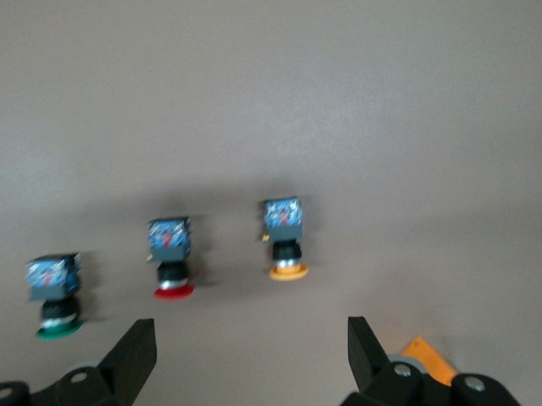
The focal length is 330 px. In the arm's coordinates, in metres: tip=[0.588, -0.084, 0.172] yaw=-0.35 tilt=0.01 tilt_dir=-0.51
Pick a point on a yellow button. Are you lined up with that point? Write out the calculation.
Yellow button: at (285, 238)
Where the gripper would land: (259, 240)
Error right in the picture ≈ 0.027 m
Error up in the picture ≈ 0.009 m
Picture right, in the arm's axes = (cos(yaw), sin(yaw)) = (cos(-0.35), sin(-0.35)) = (0.939, -0.343)
Picture up, in the arm's axes = (-sin(yaw), cos(yaw)) = (0.343, 0.939)
Move = error right × picture right + error up × picture up = 0.027 × (0.939, -0.343) + 0.009 × (0.343, 0.939) = (0.028, -0.001) m
Goal = tip + move = (0.588, -0.084) + (0.028, -0.001) = (0.616, -0.085) m
Distance to move = √(0.028² + (-0.001)²) = 0.028 m
Lined up (within 0.02 m)? 0.028 ≥ 0.02, so no
